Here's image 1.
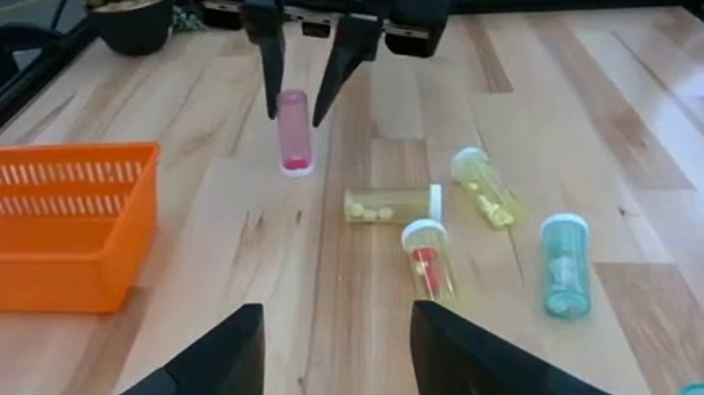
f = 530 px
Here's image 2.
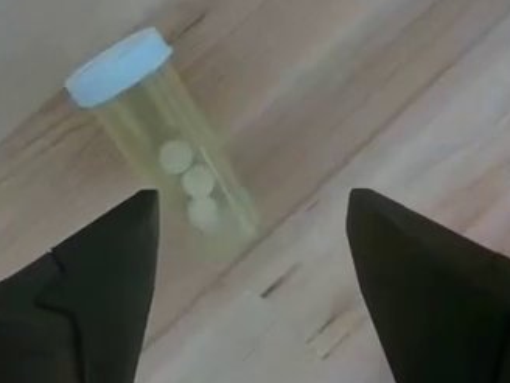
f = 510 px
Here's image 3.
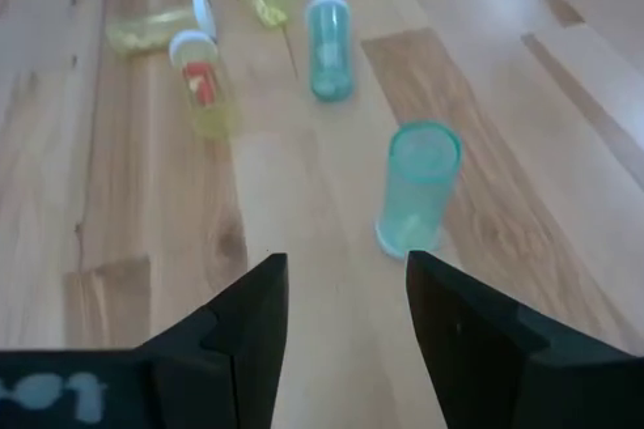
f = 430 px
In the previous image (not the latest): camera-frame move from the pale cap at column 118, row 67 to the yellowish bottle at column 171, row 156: 1.0 cm to the right, 2.2 cm down and 3.2 cm forward
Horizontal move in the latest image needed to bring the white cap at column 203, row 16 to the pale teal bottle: right.
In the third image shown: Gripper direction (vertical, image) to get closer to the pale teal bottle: up.
